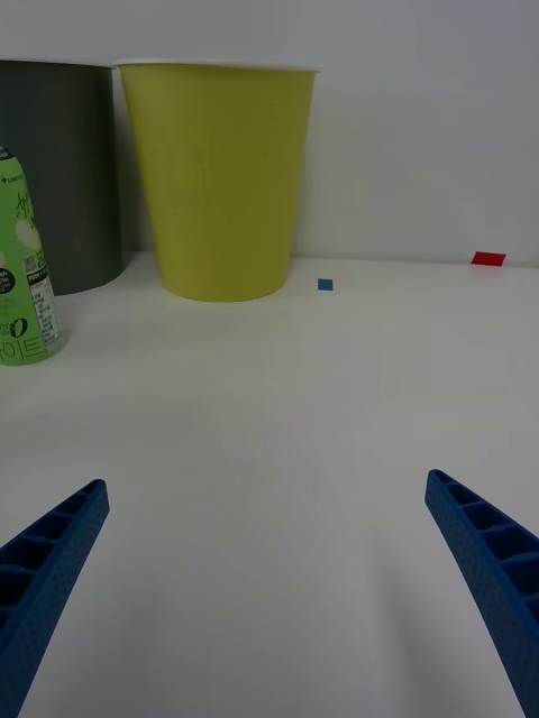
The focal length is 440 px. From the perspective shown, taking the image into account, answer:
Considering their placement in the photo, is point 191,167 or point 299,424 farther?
point 191,167

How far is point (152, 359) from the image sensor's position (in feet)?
1.286

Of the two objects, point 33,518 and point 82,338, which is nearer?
point 33,518

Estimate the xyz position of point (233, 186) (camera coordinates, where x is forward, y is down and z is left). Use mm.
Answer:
(430, -170, 34)

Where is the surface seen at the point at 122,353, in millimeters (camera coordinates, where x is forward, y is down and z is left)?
(398, -5, 131)

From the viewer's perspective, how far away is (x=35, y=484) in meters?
0.265

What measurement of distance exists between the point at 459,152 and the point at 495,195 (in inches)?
3.18

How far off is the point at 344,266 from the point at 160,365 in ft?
1.105

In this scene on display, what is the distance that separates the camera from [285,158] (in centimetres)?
44.3

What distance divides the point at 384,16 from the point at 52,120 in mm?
384

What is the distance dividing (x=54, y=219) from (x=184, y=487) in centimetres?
34.7

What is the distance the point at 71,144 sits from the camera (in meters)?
0.439

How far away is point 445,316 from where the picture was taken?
48.4 centimetres

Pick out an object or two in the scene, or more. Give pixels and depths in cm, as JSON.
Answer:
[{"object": "green plastic bottle", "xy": [23, 275], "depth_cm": 34.4}, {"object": "light green bin", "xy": [219, 174], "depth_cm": 42.0}, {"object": "gray bin", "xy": [58, 169], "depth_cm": 44.2}]

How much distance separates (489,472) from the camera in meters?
0.284

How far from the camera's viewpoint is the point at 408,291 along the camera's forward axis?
54.6 cm

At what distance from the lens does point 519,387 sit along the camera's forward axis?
0.369 meters

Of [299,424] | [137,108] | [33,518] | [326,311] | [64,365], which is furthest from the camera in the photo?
[326,311]
